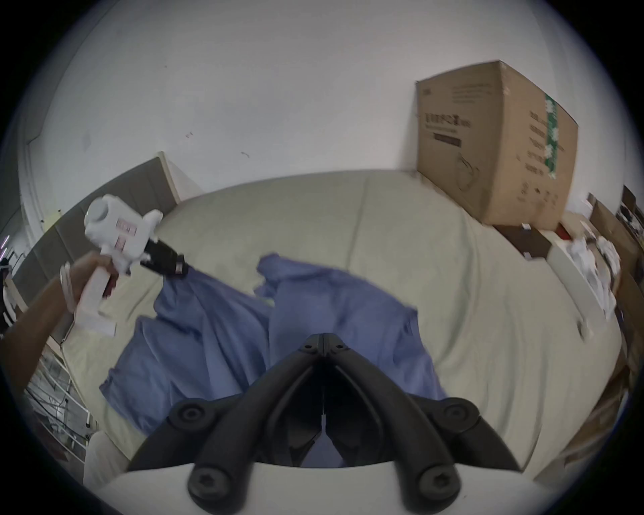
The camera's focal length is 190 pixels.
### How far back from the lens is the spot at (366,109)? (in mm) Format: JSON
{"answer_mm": 724}

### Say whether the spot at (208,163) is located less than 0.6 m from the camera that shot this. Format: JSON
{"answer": false}

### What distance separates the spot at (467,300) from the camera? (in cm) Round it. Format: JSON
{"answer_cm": 25}

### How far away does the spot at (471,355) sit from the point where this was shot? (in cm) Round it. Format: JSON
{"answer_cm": 18}

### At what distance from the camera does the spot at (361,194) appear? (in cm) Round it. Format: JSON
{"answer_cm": 62}

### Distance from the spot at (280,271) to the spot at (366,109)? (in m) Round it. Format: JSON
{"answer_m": 0.89}

